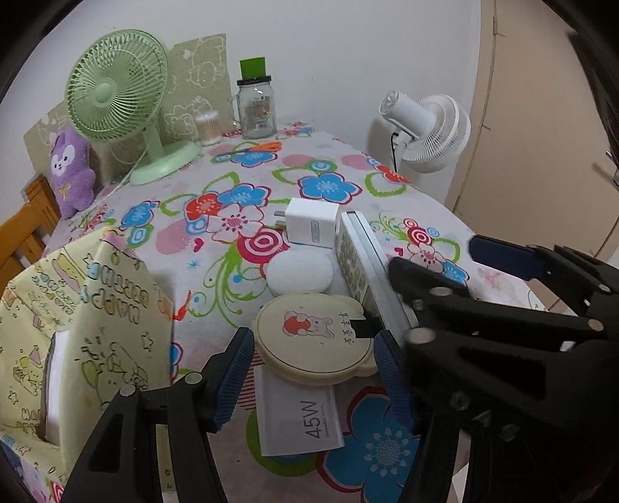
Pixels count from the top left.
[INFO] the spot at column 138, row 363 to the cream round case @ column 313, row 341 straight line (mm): 108
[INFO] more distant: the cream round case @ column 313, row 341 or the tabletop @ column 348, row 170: tabletop
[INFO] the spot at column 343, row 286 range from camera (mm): 198
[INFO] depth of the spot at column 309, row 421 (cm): 10.9
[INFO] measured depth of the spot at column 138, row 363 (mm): 104
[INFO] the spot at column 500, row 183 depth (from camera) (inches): 31.0
